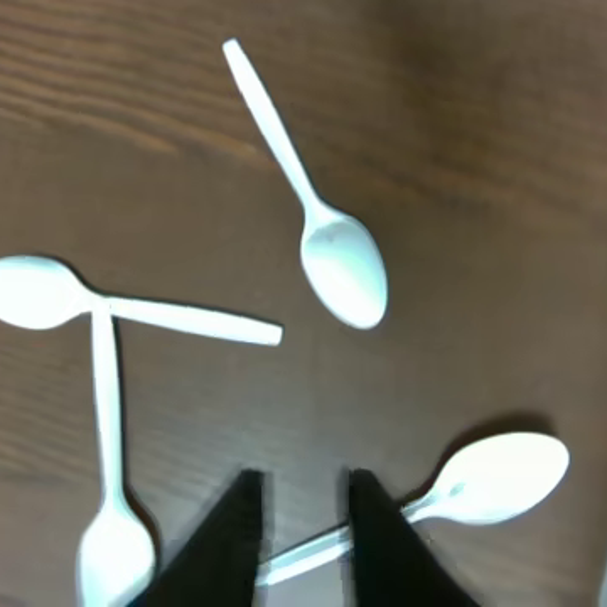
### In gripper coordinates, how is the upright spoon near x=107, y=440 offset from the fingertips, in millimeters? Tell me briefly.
It's 98 millimeters left, 115 millimeters down and 150 millimeters forward.

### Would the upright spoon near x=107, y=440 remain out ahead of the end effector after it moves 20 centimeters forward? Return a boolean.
False

